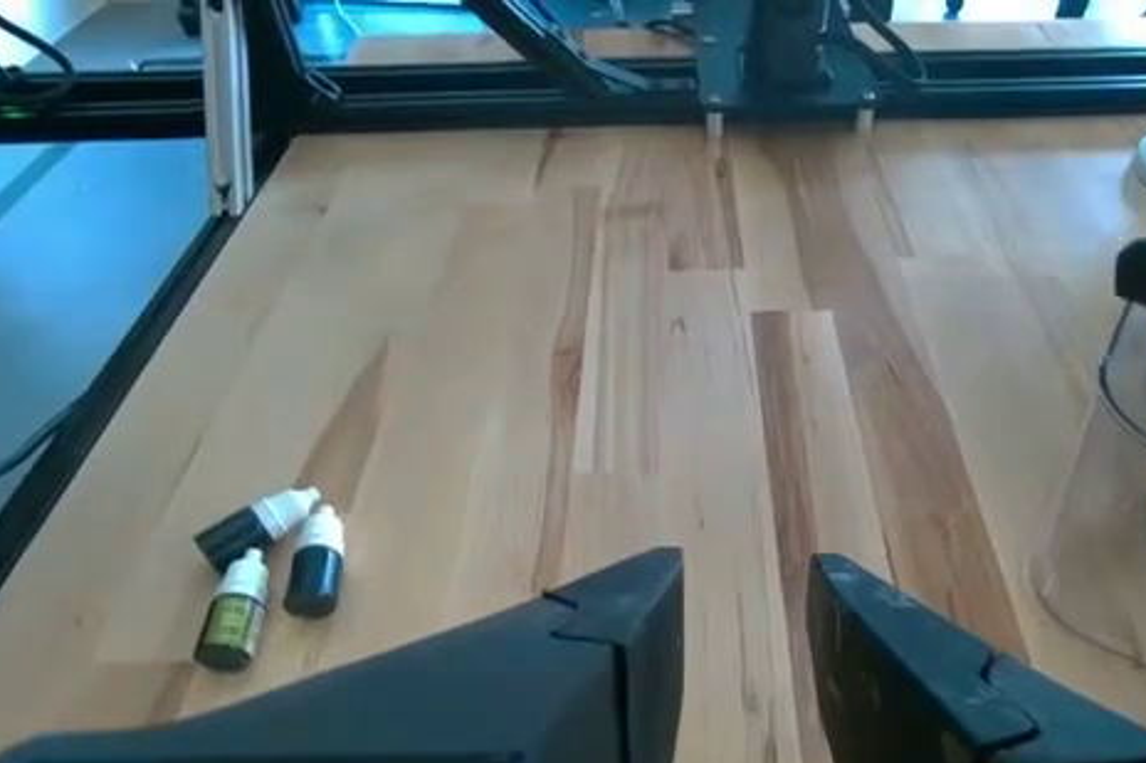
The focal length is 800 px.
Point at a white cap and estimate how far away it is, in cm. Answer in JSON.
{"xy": [282, 507], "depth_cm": 33.1}
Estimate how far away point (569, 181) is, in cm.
52.8
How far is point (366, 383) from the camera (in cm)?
40.0
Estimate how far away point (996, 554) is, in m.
0.324
